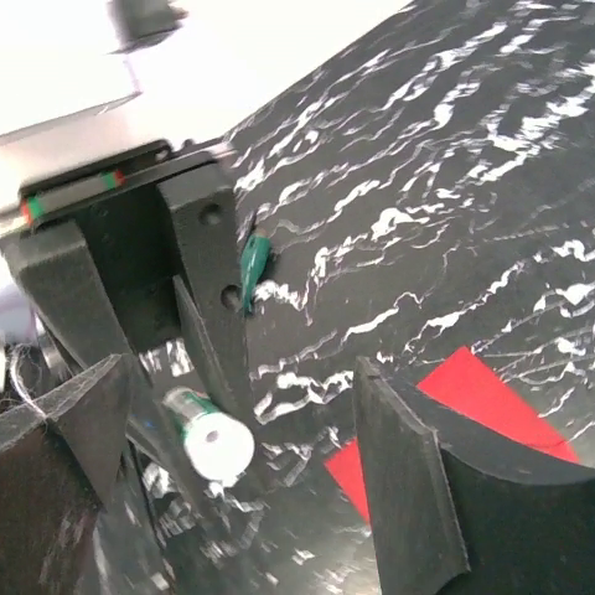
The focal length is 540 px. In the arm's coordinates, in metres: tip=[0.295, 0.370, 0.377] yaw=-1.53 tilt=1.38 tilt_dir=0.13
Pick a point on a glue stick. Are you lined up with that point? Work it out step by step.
Glue stick: pixel (217, 436)
Spot straight below the gripper: (450, 508)
Gap right in the image ~ -0.024 m
Gap up in the image ~ -0.010 m (measured parallel to the ground, though from here the point appears above the landing spot)
Image right, in the arm's axes = (cos(yaw), sin(yaw)) = (cos(-1.53), sin(-1.53)) = (0.041, -0.999)
Image up, in the arm's axes = (-sin(yaw), cos(yaw)) = (0.999, 0.041)
Move = gap right * image right + gap up * image up = -0.024 * (0.041, -0.999) + (-0.010) * (0.999, 0.041) = (-0.011, 0.024) m
Target = tip + move = (0.295, 0.370) + (-0.011, 0.024) = (0.284, 0.394) m
Length of the move = sqrt((-0.011)**2 + 0.024**2) = 0.026 m
Lined up (within 0.02 m)? 0.026 >= 0.02, so no
